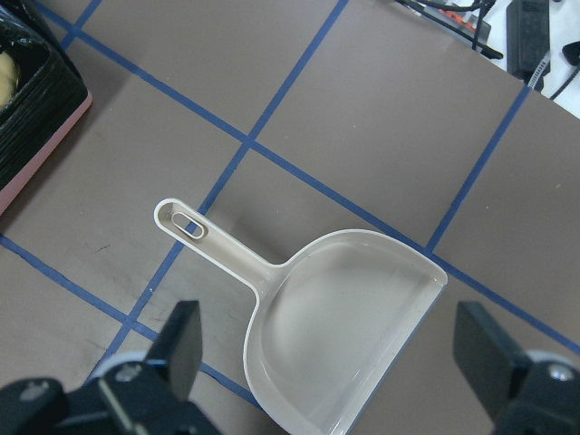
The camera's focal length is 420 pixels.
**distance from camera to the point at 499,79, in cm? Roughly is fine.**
52 cm.

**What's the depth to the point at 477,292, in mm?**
473 mm.

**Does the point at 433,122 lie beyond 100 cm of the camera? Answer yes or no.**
No.

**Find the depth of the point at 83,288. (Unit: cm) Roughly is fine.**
45 cm.

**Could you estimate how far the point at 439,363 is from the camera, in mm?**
457 mm.

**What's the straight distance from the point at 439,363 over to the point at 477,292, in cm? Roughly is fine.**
9 cm.

